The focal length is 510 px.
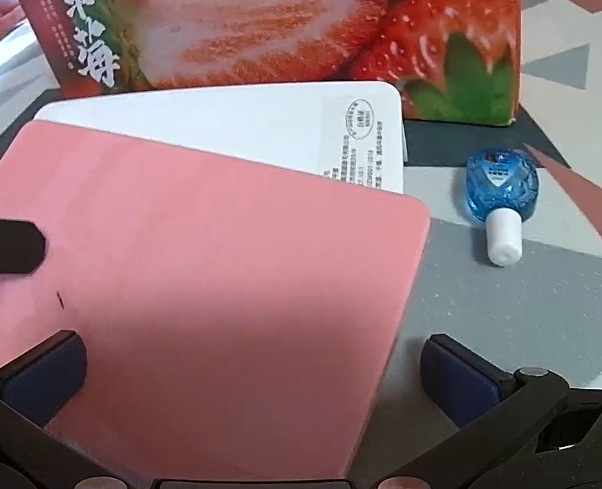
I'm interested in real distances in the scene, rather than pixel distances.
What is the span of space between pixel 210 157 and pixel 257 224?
3.0 centimetres

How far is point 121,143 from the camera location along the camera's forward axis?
0.171 metres

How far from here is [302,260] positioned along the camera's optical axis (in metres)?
0.142

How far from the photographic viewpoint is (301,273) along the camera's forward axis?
140 millimetres

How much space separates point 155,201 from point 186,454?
0.256ft

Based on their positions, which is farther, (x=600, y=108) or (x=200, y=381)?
(x=600, y=108)

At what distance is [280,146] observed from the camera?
181 mm

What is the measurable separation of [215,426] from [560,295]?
0.126m

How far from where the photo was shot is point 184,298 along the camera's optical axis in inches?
5.59

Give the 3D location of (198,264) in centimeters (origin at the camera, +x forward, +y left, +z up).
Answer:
(14.6, 2.9, -0.6)

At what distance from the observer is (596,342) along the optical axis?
0.153 m

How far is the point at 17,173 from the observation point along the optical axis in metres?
0.177

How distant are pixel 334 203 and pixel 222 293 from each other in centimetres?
4.1

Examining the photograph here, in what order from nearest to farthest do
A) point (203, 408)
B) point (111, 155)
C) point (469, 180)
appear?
1. point (203, 408)
2. point (111, 155)
3. point (469, 180)

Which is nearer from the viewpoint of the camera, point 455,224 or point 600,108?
point 455,224

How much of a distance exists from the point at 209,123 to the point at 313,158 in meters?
0.044

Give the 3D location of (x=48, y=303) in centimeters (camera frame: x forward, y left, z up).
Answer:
(15.0, 8.0, -2.0)

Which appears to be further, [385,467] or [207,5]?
[207,5]

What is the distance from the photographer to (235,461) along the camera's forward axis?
121 mm

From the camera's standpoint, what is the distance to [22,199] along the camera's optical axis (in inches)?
6.70

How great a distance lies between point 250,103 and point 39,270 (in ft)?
0.326

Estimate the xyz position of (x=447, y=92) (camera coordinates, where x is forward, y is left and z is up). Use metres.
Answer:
(0.242, -0.074, 0.074)

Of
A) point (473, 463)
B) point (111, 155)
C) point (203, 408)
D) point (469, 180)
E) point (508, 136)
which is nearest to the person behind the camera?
point (473, 463)
